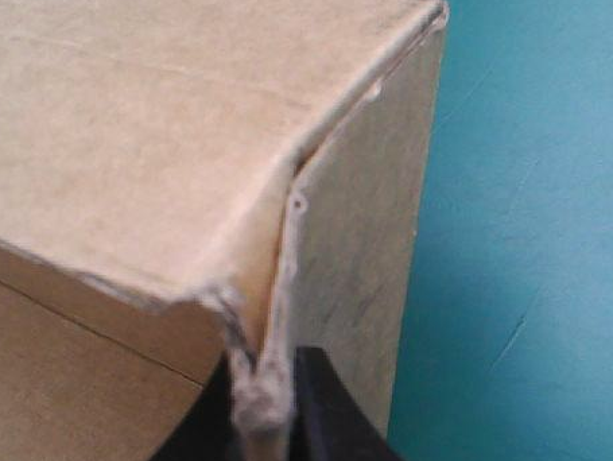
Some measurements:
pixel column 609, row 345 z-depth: 24 cm
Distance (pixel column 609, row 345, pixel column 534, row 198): 6 cm
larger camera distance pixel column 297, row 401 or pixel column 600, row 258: Pixel column 600, row 258
